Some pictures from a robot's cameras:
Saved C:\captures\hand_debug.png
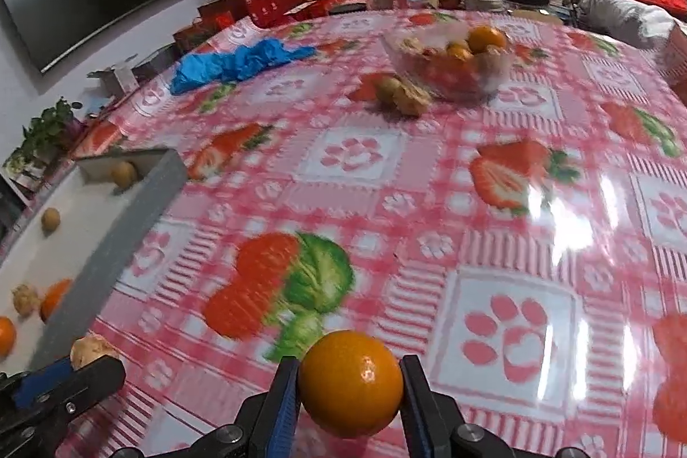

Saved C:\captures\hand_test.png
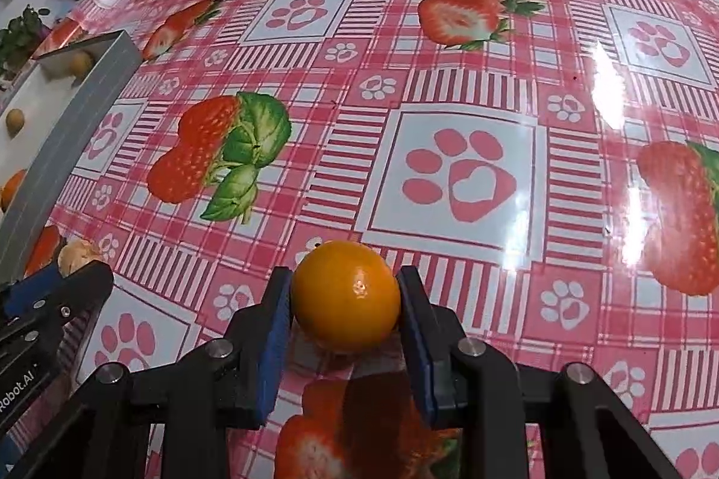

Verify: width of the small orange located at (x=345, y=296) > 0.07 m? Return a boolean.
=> False
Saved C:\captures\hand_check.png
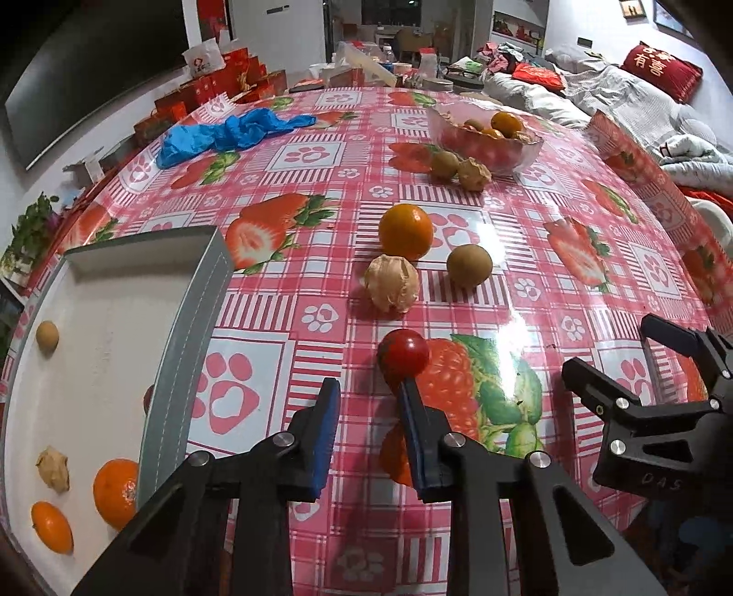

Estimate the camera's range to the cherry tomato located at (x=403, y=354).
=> 0.119 m.
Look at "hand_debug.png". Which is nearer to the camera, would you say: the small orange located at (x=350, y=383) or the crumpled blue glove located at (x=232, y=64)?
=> The small orange.
